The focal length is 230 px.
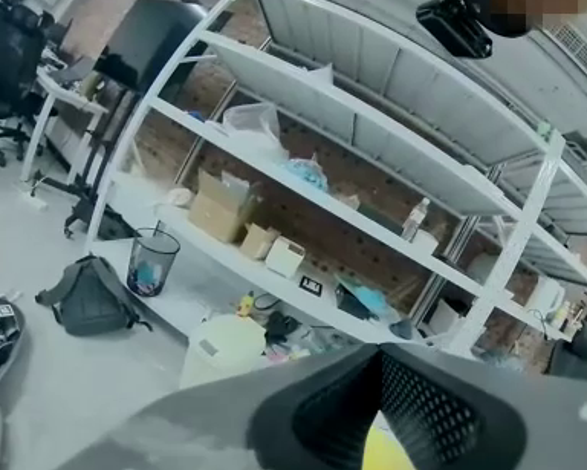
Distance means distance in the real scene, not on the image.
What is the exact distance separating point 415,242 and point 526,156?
0.88 meters

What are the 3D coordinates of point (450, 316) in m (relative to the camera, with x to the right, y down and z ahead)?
(0.911, 0.517, 1.137)

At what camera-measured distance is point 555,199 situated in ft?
2.77

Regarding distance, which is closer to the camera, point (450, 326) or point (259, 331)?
point (259, 331)

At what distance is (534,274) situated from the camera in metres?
1.17

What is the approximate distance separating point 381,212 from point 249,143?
35.69 inches

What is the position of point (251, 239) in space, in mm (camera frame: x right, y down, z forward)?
(-187, 21, 1060)

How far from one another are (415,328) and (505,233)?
0.74 meters

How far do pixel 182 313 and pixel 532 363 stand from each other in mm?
2705

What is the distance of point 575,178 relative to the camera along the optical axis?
0.59 metres

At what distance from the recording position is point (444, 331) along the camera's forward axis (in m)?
1.14

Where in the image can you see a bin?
[153,261]

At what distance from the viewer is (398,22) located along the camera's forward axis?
120.0cm

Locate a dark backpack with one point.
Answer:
(87,297)

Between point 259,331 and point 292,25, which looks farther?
point 292,25

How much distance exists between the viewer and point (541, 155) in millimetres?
676

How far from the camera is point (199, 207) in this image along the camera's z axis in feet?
3.50

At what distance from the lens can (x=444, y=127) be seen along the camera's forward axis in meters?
1.17
